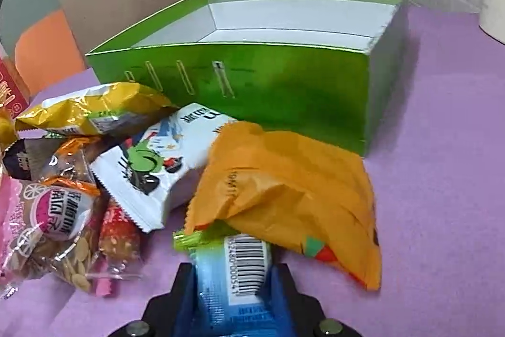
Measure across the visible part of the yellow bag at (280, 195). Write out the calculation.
Actual span ≈ 8.1 cm
Opposite edges: (203, 172), (375, 224)
Span in pixels = √((375 − 203)² + (224 − 172)²) = 180 px
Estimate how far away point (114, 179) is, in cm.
15.8
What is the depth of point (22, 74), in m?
0.768
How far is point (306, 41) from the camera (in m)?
0.286
